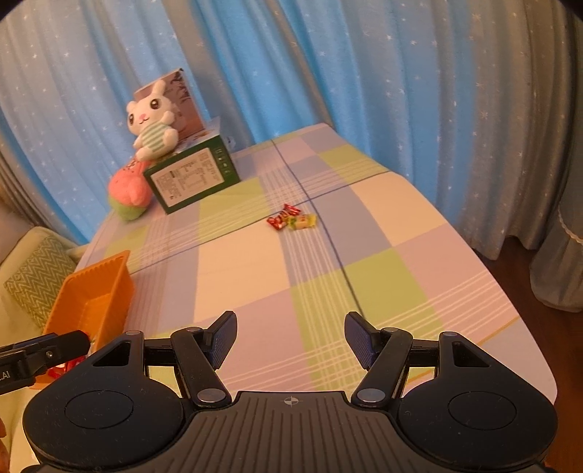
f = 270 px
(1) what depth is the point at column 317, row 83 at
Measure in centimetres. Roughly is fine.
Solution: 68 cm
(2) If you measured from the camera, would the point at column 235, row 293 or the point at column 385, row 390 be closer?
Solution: the point at column 385, row 390
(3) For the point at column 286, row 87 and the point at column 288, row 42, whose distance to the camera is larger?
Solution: the point at column 286, row 87
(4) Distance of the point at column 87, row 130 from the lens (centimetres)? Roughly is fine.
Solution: 80 cm
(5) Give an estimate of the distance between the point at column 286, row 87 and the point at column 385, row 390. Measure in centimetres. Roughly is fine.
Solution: 90 cm
